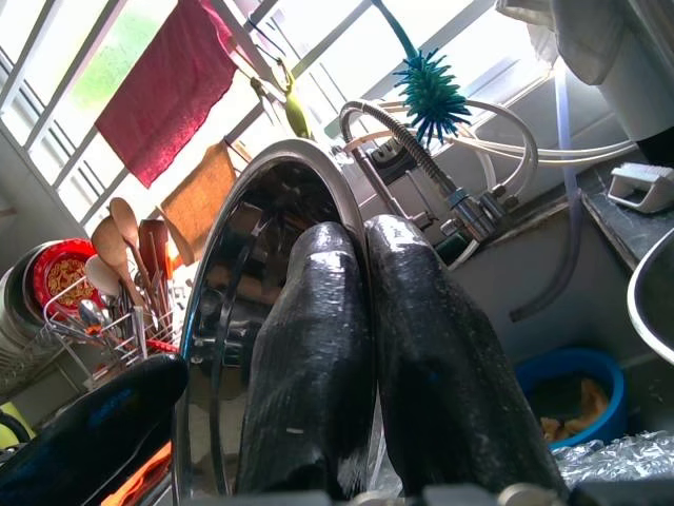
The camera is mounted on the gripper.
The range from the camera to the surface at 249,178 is 17.3 centimetres.
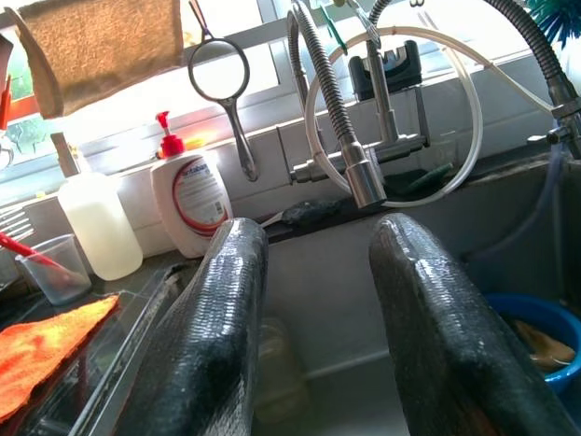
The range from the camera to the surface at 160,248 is 53.6 centimetres.
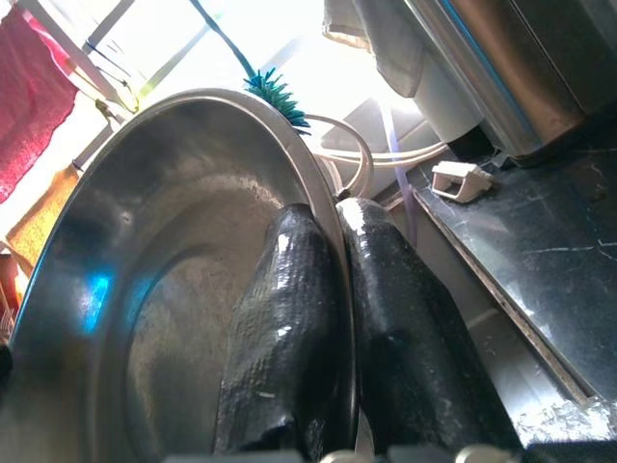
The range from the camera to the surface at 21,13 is 53.0 centimetres.
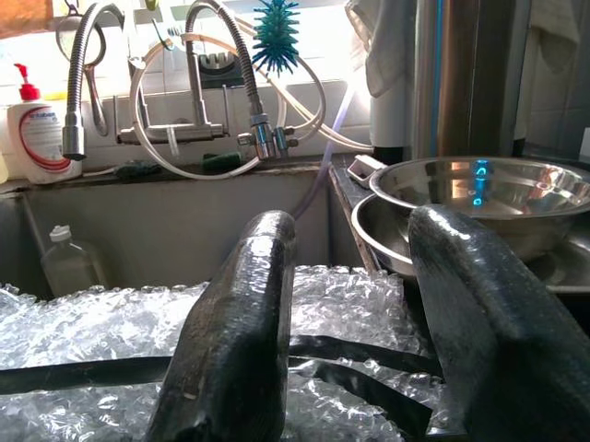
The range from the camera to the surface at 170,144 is 55.6 centimetres.
